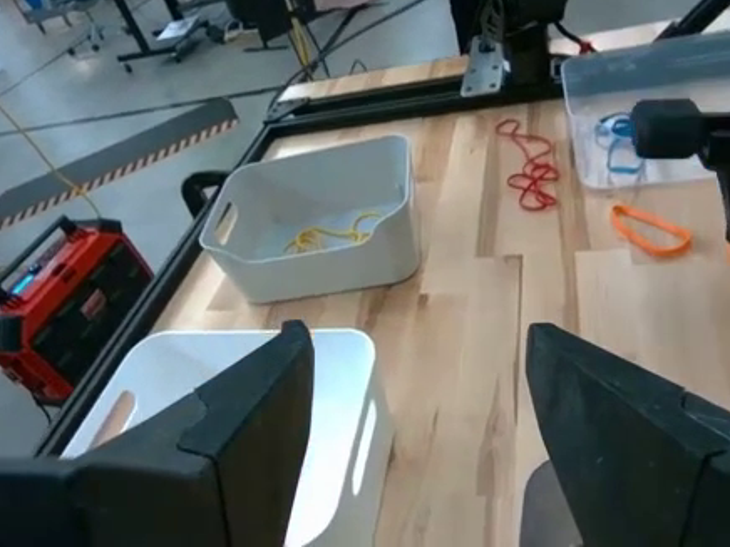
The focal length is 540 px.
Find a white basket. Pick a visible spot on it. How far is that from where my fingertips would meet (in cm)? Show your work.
Where the fingertips would meet: at (423, 345), depth ≈ 11.0 cm
White basket: at (310, 189), depth ≈ 58.8 cm
Ahead = object depth − fingertip depth = 58.8 − 11.0 = 47.8 cm
Right of the fingertips ≈ -7.8 cm
Down from the fingertips ≈ -8.5 cm
Distance = √(ahead² + right² + down²) = √(47.8² + (-7.8)² + (-8.5)²) = 49.2 cm
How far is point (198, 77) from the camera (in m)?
3.874
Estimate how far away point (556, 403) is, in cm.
9.2
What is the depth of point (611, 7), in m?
2.618
